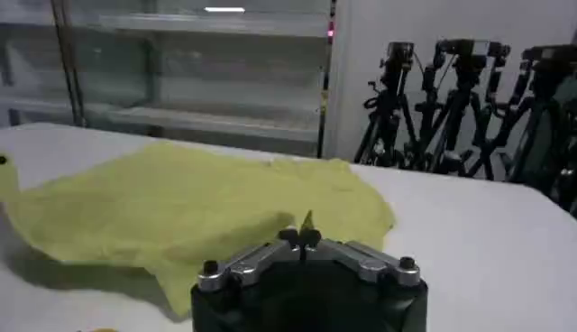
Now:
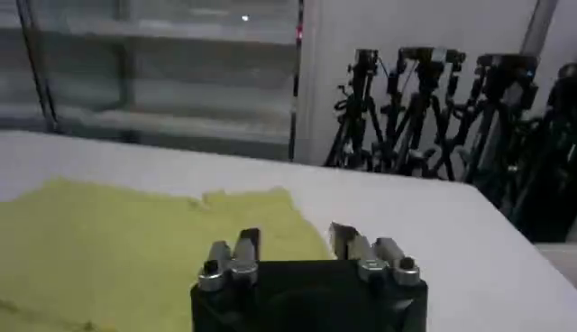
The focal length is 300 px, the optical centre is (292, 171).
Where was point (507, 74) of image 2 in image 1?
[560, 68]
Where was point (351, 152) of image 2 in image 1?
[382, 151]
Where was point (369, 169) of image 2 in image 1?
[404, 168]
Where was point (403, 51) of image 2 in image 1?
[441, 45]
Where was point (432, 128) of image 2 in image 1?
[470, 128]
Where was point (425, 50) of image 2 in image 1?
[465, 42]
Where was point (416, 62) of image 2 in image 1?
[454, 56]
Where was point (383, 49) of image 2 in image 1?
[419, 43]
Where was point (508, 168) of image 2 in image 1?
[562, 172]
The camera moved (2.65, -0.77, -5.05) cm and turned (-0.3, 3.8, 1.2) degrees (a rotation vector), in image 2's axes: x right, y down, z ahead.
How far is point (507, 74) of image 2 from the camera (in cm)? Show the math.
Same point in image 1: (560, 68)
Lens distortion: small
Without the rotation = (560, 68) rotated by (0.3, -3.8, -1.2) degrees = (525, 67)
Parallax in x = 525 − 507 = 18 px
Pixels from centre = 525 − 292 = 233 px
Depth = (focal length × move right − pixels from centre × move ahead) / parallax = (300 × 2.65 − 233 × (-5.05)) / 18 = (795 − (-1176.65)) / 18 = 1971.65 / 18 = 109.5 cm
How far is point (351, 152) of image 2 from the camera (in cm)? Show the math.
Same point in image 1: (382, 151)
Lens distortion: small
Without the rotation = (382, 151) rotated by (0.3, -3.8, -1.2) degrees = (360, 148)
Parallax in x = 360 − 351 = 9 px, too small to triangulate
Depth by eye ≈ 117.3 cm
